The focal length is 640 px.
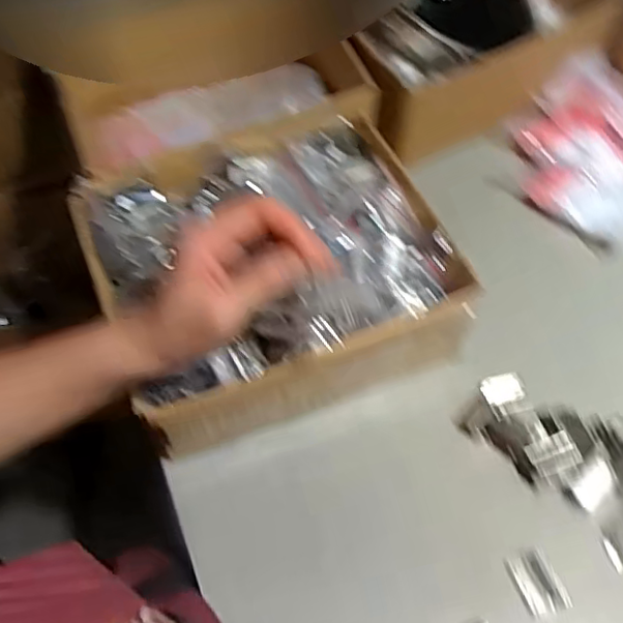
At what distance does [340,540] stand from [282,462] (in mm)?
91

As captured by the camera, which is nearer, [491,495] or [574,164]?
[491,495]

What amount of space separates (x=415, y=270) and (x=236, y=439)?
0.765 ft

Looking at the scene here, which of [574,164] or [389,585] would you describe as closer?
[389,585]

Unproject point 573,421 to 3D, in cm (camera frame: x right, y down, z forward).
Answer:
(24.5, 10.3, 60.1)

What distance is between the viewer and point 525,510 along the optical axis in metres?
0.58

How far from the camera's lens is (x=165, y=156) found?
2.188 feet

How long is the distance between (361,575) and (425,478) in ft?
0.35

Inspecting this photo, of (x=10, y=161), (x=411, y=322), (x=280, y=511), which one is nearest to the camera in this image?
(x=411, y=322)

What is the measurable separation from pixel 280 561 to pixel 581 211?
0.49 m

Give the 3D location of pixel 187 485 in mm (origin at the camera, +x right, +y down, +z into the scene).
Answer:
(-115, 161, 595)

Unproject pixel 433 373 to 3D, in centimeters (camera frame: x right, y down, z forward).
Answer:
(12.0, 6.1, 63.2)

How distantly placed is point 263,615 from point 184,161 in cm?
44.5

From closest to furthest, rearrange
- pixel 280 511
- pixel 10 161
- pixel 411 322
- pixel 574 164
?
pixel 411 322 → pixel 280 511 → pixel 574 164 → pixel 10 161

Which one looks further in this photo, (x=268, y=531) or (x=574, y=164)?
(x=574, y=164)

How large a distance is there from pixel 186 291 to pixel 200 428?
0.21 metres

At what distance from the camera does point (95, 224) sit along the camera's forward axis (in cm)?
63.9

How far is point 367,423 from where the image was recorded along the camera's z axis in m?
0.63

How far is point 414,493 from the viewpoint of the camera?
611 mm

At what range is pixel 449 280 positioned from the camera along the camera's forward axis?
1.912 feet

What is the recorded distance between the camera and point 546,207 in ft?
2.42

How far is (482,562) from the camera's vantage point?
0.58 meters

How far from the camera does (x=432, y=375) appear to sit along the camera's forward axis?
632 millimetres
